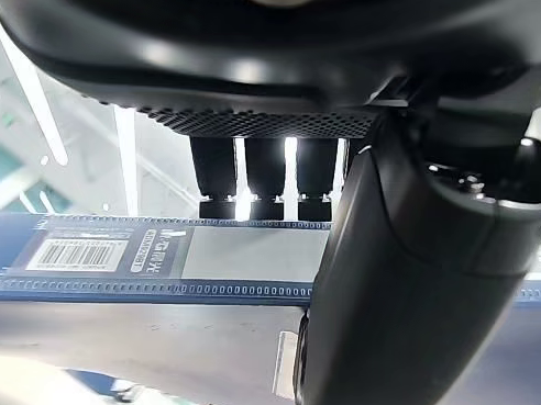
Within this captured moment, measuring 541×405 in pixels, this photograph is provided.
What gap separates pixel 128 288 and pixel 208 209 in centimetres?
3.9

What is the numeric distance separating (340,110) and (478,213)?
0.101 ft

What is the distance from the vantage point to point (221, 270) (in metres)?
0.114

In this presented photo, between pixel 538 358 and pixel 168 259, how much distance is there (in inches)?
5.56

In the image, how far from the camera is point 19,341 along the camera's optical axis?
135mm

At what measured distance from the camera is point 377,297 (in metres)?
0.062

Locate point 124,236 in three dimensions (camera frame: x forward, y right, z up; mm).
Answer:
(127, -52, -12)

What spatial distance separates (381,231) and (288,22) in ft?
0.119

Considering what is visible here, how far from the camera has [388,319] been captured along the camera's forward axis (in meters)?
0.063

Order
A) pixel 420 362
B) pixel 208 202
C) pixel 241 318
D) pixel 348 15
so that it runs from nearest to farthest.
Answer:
pixel 348 15 < pixel 420 362 < pixel 241 318 < pixel 208 202

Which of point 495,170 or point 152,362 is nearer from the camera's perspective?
point 495,170

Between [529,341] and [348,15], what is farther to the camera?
[529,341]

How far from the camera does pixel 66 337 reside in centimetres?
12.9

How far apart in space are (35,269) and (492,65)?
141mm

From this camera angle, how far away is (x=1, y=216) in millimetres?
137

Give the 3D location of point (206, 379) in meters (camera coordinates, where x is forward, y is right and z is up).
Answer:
(0.140, -0.025, -0.071)

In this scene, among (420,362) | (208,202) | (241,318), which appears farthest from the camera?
(208,202)

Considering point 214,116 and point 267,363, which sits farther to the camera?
point 267,363

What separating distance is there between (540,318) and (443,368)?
0.073m

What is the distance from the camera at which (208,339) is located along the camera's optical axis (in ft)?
0.397

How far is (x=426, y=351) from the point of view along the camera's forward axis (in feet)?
0.213

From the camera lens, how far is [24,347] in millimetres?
138

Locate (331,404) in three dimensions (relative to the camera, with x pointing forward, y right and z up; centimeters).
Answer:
(8.4, 1.5, -5.0)
